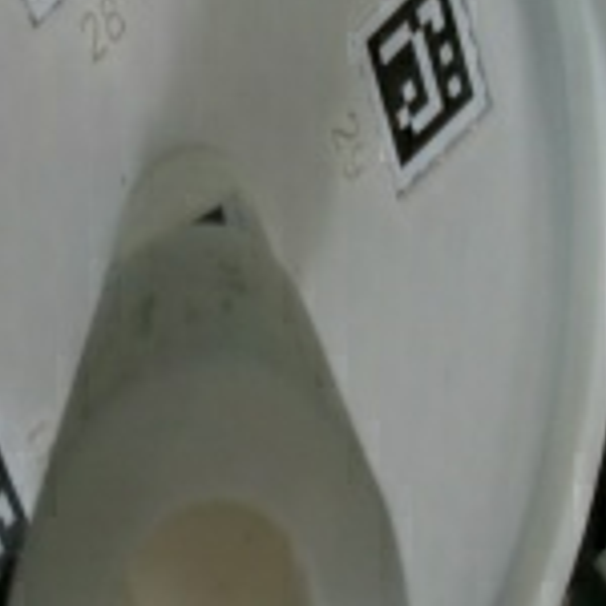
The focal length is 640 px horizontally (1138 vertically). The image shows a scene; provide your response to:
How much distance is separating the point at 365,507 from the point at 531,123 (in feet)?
0.368

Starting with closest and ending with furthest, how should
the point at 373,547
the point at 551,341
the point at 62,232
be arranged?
the point at 373,547 < the point at 62,232 < the point at 551,341

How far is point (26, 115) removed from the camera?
0.143 meters

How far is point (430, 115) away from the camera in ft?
0.520

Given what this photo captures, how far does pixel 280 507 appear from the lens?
0.221 feet

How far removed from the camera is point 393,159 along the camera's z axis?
0.158 metres

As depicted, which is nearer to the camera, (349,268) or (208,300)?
(208,300)

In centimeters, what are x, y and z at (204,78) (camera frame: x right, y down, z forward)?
(-2.3, -3.0, 14.8)

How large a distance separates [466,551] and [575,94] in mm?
71

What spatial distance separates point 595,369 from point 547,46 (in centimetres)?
4.6

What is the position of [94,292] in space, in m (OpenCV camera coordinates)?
(-0.050, -0.001, 0.151)

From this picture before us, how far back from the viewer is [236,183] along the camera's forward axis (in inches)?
6.02

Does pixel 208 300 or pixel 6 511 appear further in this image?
pixel 6 511

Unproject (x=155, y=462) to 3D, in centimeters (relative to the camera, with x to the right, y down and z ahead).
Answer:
(-1.5, 0.9, 6.5)

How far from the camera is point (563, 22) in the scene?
0.510ft

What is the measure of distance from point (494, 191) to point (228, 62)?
2.72 inches

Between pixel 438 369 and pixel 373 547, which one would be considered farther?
pixel 438 369

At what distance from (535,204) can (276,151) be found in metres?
0.066

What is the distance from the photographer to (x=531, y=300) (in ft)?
0.554

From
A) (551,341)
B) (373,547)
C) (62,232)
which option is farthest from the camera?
(551,341)

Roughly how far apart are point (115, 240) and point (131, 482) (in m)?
0.092

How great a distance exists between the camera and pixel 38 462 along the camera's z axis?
154mm

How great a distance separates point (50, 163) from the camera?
0.476 ft
